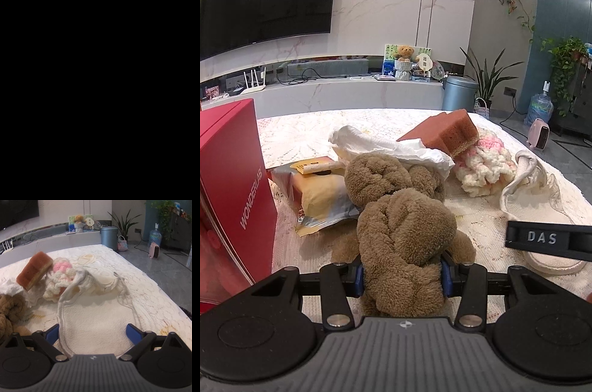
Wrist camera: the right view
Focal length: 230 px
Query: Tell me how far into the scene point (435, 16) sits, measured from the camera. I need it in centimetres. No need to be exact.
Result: 132 cm
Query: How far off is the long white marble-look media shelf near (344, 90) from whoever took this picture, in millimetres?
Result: 1365 mm
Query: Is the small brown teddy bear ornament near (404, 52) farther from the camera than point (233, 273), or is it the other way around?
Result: The small brown teddy bear ornament near (404, 52)
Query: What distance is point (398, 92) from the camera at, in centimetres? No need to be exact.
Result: 146 cm
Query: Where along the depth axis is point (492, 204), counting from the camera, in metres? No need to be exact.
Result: 0.23 m
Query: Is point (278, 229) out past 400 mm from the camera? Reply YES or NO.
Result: NO
